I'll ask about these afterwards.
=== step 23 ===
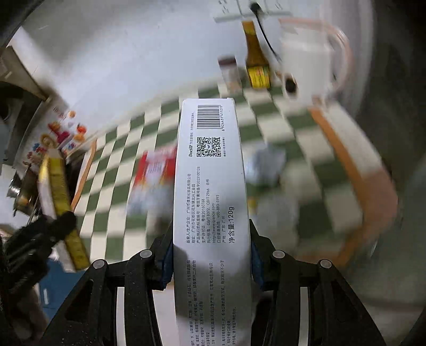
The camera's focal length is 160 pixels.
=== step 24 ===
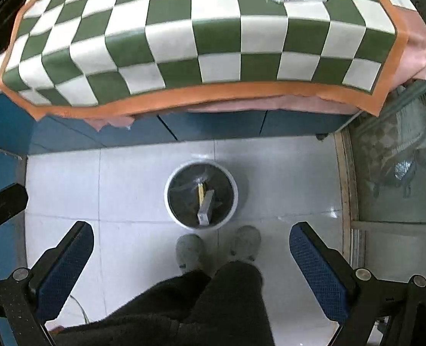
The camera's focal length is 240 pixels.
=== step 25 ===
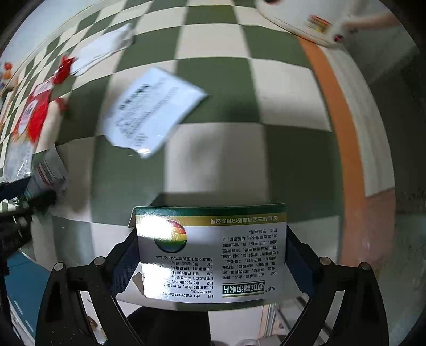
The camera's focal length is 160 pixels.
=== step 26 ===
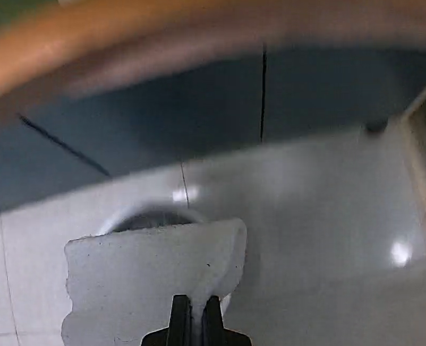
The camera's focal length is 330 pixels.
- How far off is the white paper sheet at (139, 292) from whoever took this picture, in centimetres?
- As far as I can tell, the white paper sheet at (139, 292) is 12.0 centimetres from the camera.
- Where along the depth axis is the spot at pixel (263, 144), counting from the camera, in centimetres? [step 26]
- The depth at the spot at pixel (263, 144) is 78.4 centimetres.
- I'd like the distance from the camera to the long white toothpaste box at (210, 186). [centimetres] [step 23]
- Along the camera's viewing axis, the long white toothpaste box at (210, 186) is 9.9 centimetres out.
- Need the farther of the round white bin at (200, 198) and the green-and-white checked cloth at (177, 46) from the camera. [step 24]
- Between the round white bin at (200, 198) and the green-and-white checked cloth at (177, 46), the one lying at greater depth is the round white bin.
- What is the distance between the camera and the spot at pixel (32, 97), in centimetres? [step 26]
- As far as I can tell, the spot at pixel (32, 97) is 28.3 centimetres from the camera.
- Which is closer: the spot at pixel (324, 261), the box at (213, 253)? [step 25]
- Looking at the spot at pixel (324, 261) and the box at (213, 253), what sits nearer the lens is the spot at pixel (324, 261).
